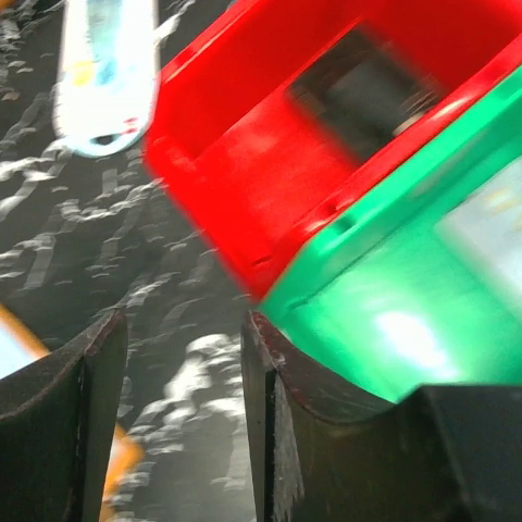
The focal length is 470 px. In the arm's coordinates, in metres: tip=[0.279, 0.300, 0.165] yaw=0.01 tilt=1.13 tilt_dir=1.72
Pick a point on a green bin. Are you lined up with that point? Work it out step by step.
Green bin: pixel (481, 277)
Spot straight below the gripper: (259, 347)
Error right in the image ≈ 0.121 m
Error up in the image ≈ 0.032 m
Image right, in the arm's axes = (cos(yaw), sin(yaw)) = (cos(0.01), sin(0.01)) = (1.000, 0.010)
Image up, in the arm's axes = (-sin(yaw), cos(yaw)) = (-0.010, 1.000)
Move = error right × image right + error up × image up = 0.121 × (1.000, 0.010) + 0.032 × (-0.010, 1.000) = (0.121, 0.033) m
Goal = tip + move = (0.279, 0.300) + (0.121, 0.033) = (0.400, 0.333) m
Distance to move = √(0.121² + 0.033²) = 0.125 m
Lined up (within 0.02 m)? 0.125 ≥ 0.02, so no
